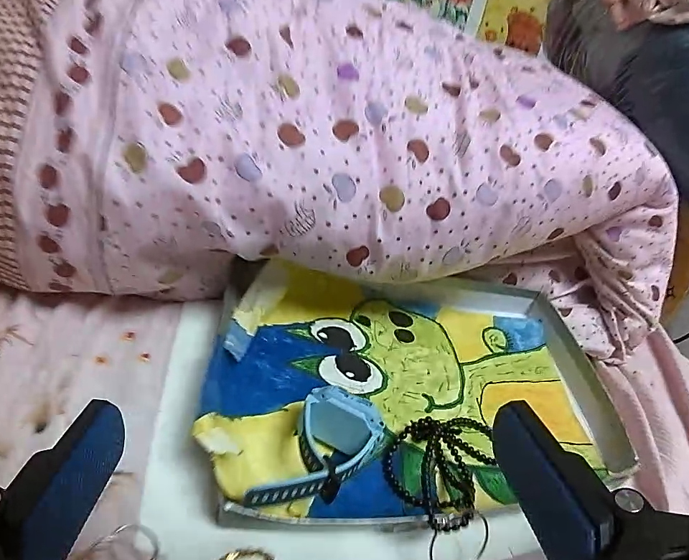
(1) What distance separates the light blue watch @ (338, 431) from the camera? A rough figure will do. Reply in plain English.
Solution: The light blue watch @ (338, 431) sits 27 centimetres from the camera.
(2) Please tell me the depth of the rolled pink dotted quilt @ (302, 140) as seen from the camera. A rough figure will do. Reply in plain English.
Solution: The rolled pink dotted quilt @ (302, 140) appears at a camera distance of 29 centimetres.
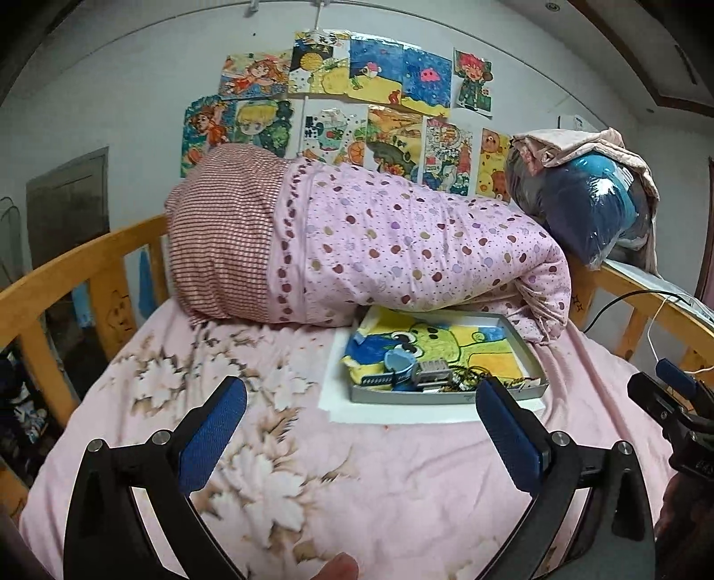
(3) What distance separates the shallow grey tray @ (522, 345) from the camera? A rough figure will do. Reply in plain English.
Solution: The shallow grey tray @ (522, 345) sits 49 centimetres from the camera.
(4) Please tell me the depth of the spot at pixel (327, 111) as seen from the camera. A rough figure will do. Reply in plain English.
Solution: The spot at pixel (327, 111) appears at a camera distance of 94 centimetres.
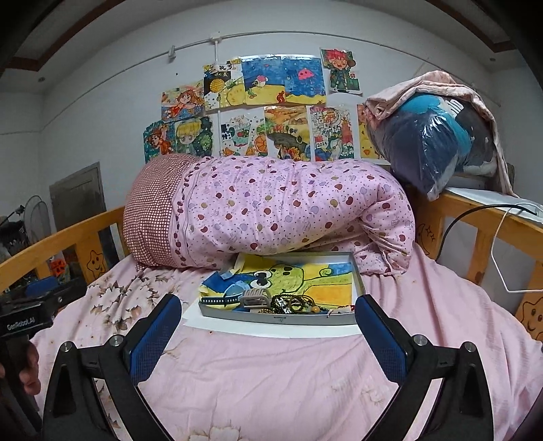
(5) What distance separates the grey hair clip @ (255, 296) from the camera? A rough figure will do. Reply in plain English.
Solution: The grey hair clip @ (255, 296) sits 40 centimetres from the camera.
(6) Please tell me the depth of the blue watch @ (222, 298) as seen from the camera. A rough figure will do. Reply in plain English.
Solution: The blue watch @ (222, 298) appears at a camera distance of 42 centimetres.
